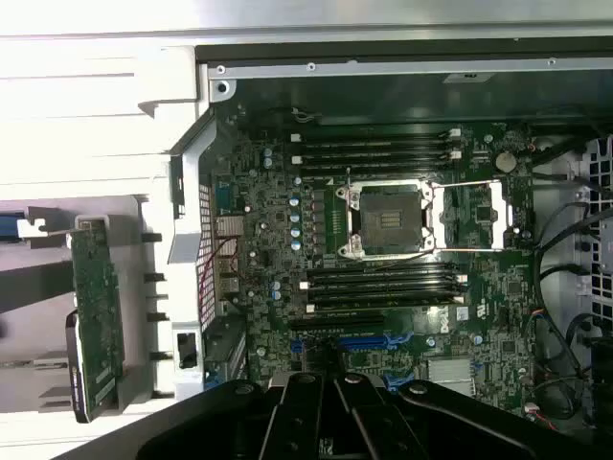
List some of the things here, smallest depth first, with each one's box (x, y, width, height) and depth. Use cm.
- black cable: [533, 172, 80, 27]; 35.2 cm
- black cable: [534, 379, 51, 41]; 35.8 cm
- green computer motherboard: [210, 123, 324, 290]; 36.1 cm
- black cable: [565, 312, 36, 34]; 36.5 cm
- black cable: [533, 135, 61, 32]; 37.3 cm
- black cable: [540, 264, 50, 17]; 37.9 cm

